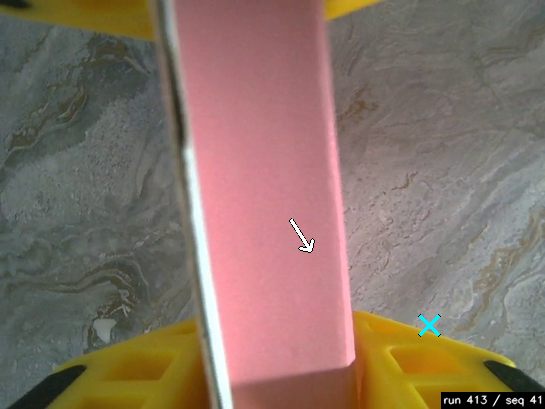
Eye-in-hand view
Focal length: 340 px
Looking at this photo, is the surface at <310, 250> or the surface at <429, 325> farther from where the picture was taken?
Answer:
the surface at <429, 325>
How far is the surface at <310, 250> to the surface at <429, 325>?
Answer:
Straight line: 0.17m.
